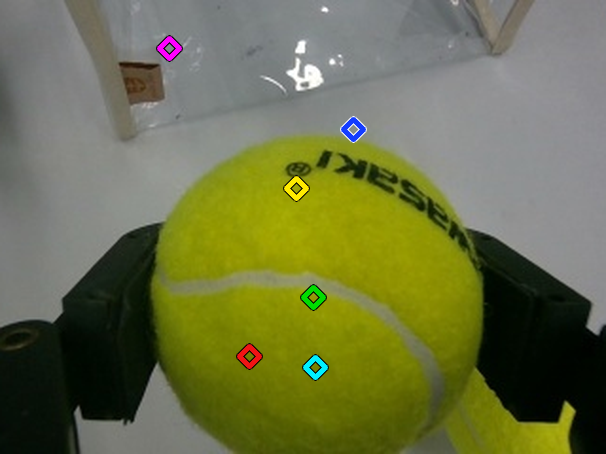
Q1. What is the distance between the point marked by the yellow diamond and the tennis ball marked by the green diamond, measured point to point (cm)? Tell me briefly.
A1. Around 1.8cm.

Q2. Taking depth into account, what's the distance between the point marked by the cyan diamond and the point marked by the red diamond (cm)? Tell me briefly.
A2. Around 1.0cm.

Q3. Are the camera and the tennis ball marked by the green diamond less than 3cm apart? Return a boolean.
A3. False

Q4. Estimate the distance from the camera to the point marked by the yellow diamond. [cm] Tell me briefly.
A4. Close to 6.8cm.

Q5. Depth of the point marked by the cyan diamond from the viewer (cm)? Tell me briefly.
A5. About 6.1cm from the camera.

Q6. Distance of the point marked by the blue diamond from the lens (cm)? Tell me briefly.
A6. Roughly 24.8cm from the viewpoint.

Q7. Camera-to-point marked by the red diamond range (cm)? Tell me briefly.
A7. Its depth is about 6.2cm.

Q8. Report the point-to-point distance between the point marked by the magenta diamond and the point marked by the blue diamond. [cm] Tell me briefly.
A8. That's roughly 12.0cm.

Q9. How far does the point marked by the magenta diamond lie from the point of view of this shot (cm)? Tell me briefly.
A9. Close to 24.1cm.

